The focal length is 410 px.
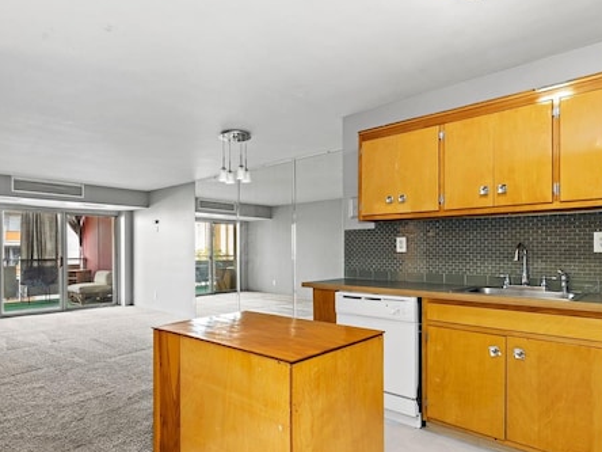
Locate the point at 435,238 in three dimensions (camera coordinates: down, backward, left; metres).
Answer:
(0.11, -3.44, -1.08)

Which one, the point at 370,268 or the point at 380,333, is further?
the point at 370,268

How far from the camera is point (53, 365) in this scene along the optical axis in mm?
3941

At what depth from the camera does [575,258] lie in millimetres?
2806

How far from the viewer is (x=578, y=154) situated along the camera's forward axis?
2539 mm

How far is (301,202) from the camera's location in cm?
517

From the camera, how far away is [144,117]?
3666 millimetres

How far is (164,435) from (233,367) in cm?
74

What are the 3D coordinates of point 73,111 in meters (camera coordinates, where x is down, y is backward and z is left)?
(-0.97, -3.45, 1.95)

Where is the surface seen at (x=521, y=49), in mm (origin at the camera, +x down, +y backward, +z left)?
(-1030, -2601, -1286)

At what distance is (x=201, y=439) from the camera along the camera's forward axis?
1.76 m

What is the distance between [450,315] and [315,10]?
193 centimetres

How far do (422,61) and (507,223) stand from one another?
1.30 m

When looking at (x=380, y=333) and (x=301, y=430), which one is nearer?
(x=301, y=430)

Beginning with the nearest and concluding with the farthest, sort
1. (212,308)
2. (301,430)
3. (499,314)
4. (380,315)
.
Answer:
(301,430), (499,314), (380,315), (212,308)

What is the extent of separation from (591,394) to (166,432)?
2.18 meters

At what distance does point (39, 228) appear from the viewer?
722 cm

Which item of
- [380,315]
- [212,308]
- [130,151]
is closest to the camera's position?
[380,315]

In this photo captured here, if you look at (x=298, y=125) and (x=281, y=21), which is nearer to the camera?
(x=281, y=21)

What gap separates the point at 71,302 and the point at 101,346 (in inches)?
135

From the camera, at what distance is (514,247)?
3052 millimetres

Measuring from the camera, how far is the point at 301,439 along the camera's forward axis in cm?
146

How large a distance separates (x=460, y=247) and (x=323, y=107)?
1.58 metres
